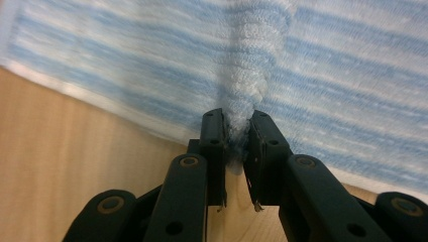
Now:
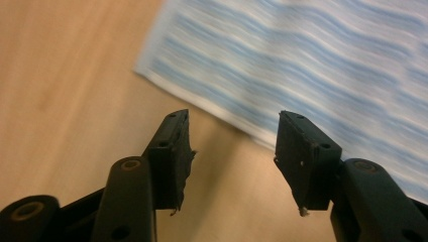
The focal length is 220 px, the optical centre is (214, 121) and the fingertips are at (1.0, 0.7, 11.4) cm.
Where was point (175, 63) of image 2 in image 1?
[35, 46]
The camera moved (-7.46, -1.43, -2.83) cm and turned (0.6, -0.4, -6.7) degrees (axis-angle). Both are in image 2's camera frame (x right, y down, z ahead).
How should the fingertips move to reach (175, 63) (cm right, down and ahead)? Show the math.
Same point in image 1: (35, 46)
Lens distortion: small
With the camera's turn undone = (35, 46) rotated by (-0.6, 0.4, 6.7) degrees = (48, 29)
Disparity in x = 48 - 175 = -127 px
Pixels from centre = 48 - 214 = -166 px
Depth = (focal length * move right - pixels from centre * move ahead) / disparity = (220 * (-7.46) - (-166) * (-2.83)) / (-127) = (-1641.2 - 469.78) / (-127) = -2110.98 / (-127) = 16.6 cm
Right of the camera = (x - centre x) * depth / focal length = (175 - 214) * 16.6 / 220 = -2.9 cm
Down from the camera = (y - centre y) * depth / focal length = (63 - 121) * 16.6 / 220 = -4.4 cm
From the fingertips = (right, down, depth) - fingertips = (-2.9, -4.4, 16.6) - (1.0, 0.7, 11.4) = (-3.9, -5.1, 5.2) cm
Is that point where the fingertips would close? no
